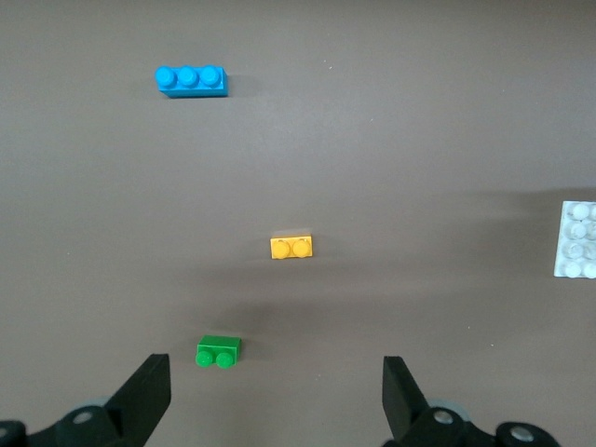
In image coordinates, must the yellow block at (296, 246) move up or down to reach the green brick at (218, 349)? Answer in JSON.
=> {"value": "down"}
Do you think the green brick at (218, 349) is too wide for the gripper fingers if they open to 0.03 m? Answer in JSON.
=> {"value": true}
